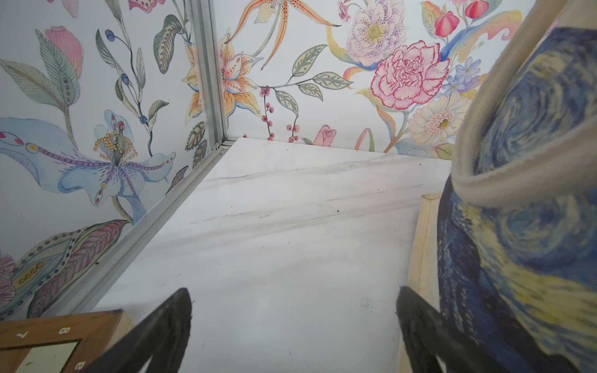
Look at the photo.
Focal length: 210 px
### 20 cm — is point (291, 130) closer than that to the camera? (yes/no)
No.

